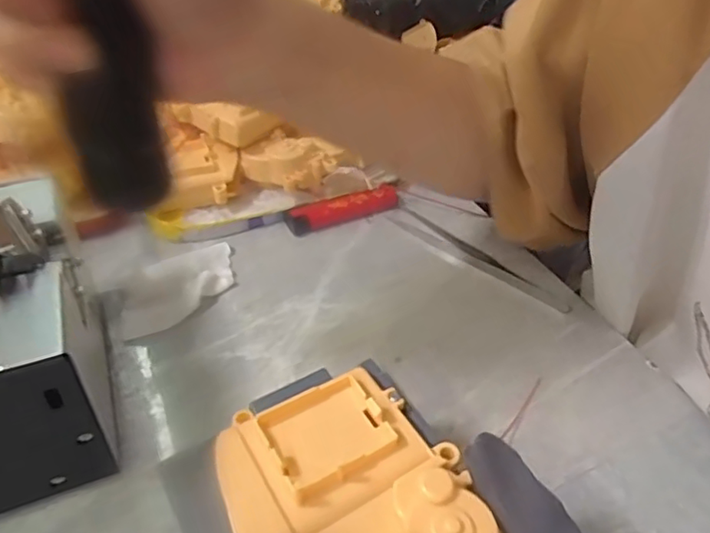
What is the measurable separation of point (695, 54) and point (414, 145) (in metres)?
0.12

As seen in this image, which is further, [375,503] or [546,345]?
[546,345]

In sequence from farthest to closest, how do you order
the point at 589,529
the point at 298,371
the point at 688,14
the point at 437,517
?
the point at 298,371 > the point at 589,529 > the point at 688,14 > the point at 437,517

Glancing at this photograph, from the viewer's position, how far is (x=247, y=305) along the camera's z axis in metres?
0.34

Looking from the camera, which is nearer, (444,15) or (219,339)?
(219,339)

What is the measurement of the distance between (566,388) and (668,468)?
0.183ft

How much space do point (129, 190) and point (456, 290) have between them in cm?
20.2

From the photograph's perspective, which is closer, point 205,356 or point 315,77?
point 315,77

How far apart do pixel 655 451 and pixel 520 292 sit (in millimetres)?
112

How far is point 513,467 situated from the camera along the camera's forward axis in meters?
0.19

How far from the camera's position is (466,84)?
0.29m

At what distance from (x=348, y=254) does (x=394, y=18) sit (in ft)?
2.42

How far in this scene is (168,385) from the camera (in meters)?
0.30

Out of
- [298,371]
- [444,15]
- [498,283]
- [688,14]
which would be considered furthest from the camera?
[444,15]

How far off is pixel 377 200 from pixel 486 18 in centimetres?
80.5

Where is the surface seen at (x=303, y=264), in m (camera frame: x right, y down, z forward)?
(-0.032, -0.001, 0.368)

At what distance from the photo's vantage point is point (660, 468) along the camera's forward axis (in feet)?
0.87

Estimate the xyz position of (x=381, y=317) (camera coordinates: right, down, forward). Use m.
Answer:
(0.015, 0.029, 0.336)

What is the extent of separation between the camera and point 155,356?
31.1cm

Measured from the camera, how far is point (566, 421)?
11.15 inches

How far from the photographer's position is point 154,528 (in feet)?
0.80

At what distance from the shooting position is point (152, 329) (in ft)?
1.06

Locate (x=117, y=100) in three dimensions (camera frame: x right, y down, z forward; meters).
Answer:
(-0.078, -0.055, 0.194)
